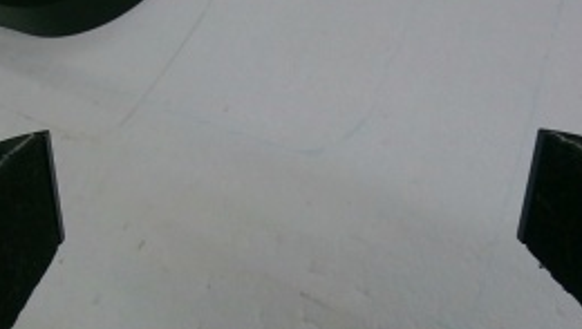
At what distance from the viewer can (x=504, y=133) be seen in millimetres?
242

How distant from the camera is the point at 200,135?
0.882 ft

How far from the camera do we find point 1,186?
2.76 inches

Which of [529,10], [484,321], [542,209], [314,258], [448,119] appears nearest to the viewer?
[542,209]

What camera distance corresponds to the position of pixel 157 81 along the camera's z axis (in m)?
0.294

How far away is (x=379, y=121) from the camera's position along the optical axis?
25.5cm

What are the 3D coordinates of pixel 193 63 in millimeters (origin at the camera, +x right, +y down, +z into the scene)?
(-61, -63, 297)

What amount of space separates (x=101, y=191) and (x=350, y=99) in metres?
0.145

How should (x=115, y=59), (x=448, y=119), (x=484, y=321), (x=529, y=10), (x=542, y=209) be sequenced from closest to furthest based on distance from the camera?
(x=542, y=209)
(x=484, y=321)
(x=448, y=119)
(x=529, y=10)
(x=115, y=59)

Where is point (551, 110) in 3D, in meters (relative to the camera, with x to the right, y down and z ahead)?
(0.123, -0.026, 0.243)

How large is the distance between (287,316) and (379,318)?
38 mm

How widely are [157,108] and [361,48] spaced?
0.124m

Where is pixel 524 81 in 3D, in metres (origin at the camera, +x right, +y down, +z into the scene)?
(0.116, -0.042, 0.254)

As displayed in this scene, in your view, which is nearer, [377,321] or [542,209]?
[542,209]

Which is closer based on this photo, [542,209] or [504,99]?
[542,209]

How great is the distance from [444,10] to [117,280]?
0.760ft

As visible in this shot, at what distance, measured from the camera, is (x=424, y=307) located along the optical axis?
0.209 metres

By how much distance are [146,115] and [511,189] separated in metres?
0.195

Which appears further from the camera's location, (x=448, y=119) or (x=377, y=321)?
(x=448, y=119)

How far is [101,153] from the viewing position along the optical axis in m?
0.274

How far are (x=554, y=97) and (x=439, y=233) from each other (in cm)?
9.1

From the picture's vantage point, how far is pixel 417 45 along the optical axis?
0.904 ft

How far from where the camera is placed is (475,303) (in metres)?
0.208
